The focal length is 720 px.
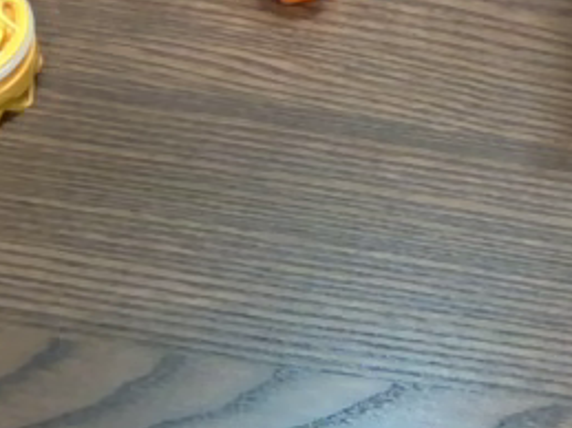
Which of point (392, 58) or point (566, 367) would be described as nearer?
point (566, 367)

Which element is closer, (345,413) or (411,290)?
(345,413)

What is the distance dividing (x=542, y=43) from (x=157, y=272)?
0.169 m

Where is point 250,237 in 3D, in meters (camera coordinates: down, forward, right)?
(0.007, 0.216, -0.011)

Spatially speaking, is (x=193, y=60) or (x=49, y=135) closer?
(x=49, y=135)

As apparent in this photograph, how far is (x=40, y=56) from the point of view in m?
0.240

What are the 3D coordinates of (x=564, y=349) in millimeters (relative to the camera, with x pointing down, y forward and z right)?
(40, 211, 82)

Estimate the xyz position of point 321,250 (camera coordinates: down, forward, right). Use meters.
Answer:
(0.011, 0.217, 0.011)

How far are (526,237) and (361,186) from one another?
55 millimetres

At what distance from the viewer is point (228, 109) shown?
0.239m

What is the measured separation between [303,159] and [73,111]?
0.075 meters

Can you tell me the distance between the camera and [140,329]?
0.645 ft

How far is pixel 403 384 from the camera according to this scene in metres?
0.198

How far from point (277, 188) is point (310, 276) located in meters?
0.032

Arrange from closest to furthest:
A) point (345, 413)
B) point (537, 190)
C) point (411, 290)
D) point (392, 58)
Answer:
point (345, 413), point (411, 290), point (537, 190), point (392, 58)

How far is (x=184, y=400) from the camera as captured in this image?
0.188 meters

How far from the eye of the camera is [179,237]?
0.213 m

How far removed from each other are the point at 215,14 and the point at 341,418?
0.486 ft

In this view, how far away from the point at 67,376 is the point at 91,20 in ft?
0.415

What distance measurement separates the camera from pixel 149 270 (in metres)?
0.206

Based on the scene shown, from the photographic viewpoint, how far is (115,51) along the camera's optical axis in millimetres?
244

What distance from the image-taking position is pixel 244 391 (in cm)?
19.1

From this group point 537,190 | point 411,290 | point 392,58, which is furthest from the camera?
point 392,58
